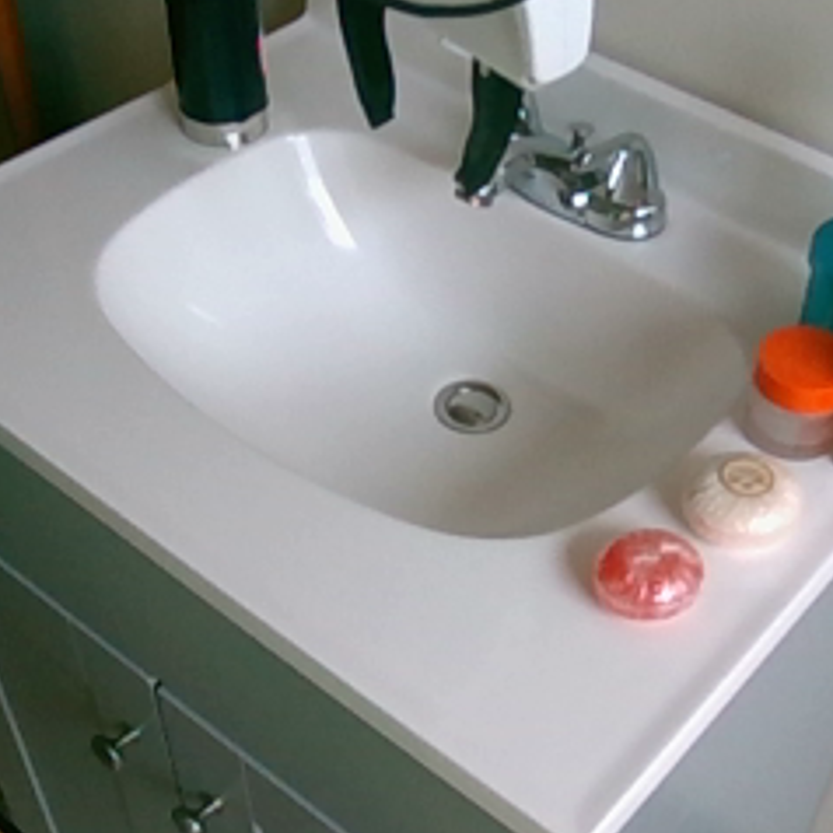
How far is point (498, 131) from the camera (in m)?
0.717
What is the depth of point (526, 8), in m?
0.619
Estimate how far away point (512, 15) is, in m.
0.636
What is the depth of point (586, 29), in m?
0.646
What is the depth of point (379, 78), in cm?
77.1
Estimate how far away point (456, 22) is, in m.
0.668
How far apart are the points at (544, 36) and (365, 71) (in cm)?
16.4
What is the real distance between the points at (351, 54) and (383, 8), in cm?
3.2
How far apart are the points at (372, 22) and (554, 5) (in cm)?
15.5
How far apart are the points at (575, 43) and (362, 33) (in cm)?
15.1
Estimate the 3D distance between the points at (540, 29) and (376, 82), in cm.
17.1
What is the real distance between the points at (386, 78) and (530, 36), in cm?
16.6
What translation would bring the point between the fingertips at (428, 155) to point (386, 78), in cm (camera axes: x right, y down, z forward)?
-2.4, -4.3, 0.0
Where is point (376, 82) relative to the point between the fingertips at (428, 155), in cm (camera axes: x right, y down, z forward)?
-2.9, -4.0, -0.4
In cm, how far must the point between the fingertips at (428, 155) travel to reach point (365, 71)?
5.7
